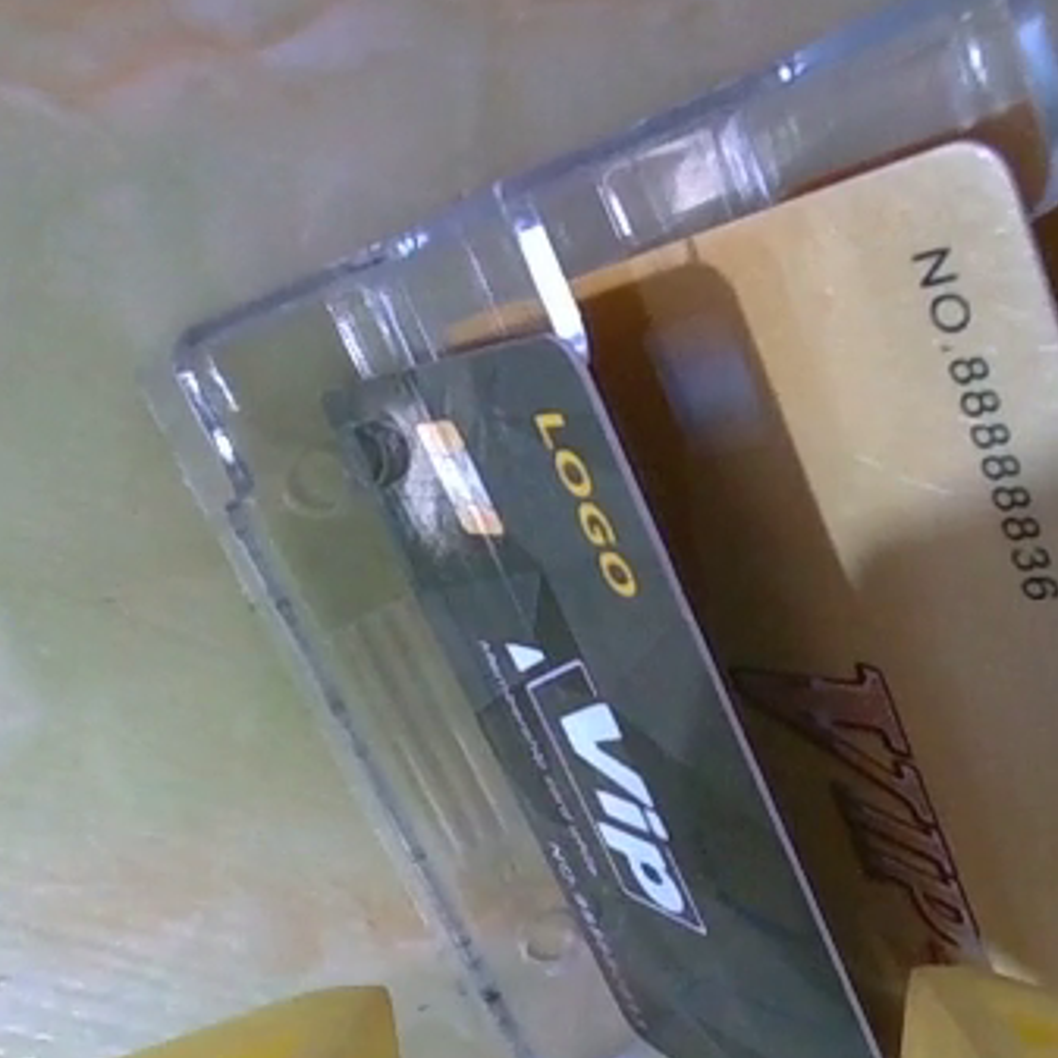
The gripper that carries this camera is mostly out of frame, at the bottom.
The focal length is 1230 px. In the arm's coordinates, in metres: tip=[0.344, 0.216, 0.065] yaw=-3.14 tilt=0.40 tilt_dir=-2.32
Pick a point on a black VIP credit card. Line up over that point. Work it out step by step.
Black VIP credit card: pixel (613, 820)
Spot straight below the gripper: (543, 848)
Error right in the picture ≈ 0.004 m
Error up in the picture ≈ 0.007 m
Picture right, in the arm's axes = (cos(yaw), sin(yaw)) = (cos(-3.14), sin(-3.14)) = (-1.000, -0.002)
Picture up, in the arm's axes = (-sin(yaw), cos(yaw)) = (0.002, -1.000)
Move = error right * picture right + error up * picture up = 0.004 * (-1.000, -0.002) + 0.007 * (0.002, -1.000) = (-0.004, -0.007) m
Target = tip + move = (0.344, 0.216) + (-0.004, -0.007) = (0.340, 0.209) m
Length of the move = sqrt((-0.004)^2 + (-0.007)^2) = 0.008 m
Lined up before the move (within 0.02 m)? 0.008 < 0.02, so yes
